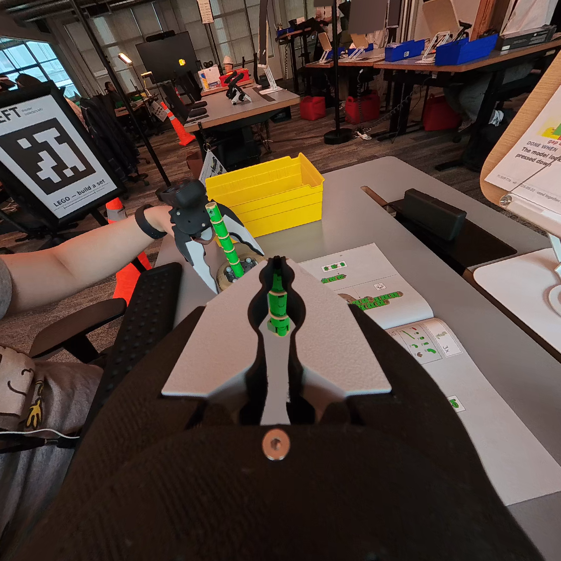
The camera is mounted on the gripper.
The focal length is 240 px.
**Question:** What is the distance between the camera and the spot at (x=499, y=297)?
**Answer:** about 345 millimetres

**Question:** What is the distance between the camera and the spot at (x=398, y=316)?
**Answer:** about 350 millimetres

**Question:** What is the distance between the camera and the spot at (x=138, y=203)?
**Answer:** about 2880 millimetres

